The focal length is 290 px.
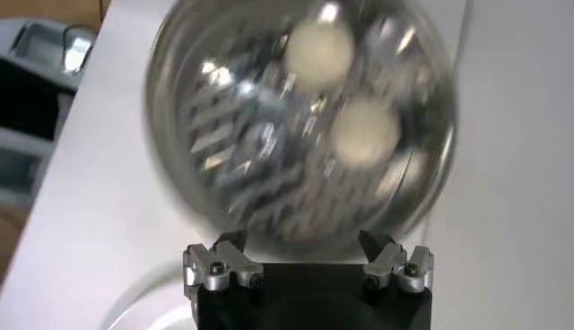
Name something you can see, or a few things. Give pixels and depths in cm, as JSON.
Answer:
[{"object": "steamer", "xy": [241, 125], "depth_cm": 31.9}]

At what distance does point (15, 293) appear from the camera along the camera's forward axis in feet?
1.289

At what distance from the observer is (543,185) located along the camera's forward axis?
1.809 feet

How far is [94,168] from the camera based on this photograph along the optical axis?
425 mm

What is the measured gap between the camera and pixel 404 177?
29.3 cm

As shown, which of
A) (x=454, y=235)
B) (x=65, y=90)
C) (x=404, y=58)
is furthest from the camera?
(x=65, y=90)

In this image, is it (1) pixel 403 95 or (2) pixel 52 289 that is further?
(2) pixel 52 289

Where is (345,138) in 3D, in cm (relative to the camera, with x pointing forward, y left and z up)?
(31.3, -5.9, 3.0)

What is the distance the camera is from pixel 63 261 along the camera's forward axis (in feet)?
1.332

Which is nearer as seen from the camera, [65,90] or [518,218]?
[518,218]

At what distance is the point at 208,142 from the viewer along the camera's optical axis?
1.022ft

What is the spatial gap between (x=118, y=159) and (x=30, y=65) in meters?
0.754

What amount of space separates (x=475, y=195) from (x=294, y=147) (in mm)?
396

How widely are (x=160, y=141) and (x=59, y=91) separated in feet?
2.637

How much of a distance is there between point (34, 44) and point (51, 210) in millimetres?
819

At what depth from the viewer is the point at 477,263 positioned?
1.689 feet

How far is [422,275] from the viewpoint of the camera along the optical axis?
14.6cm

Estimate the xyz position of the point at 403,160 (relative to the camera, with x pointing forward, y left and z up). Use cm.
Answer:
(30.1, -11.6, 0.5)
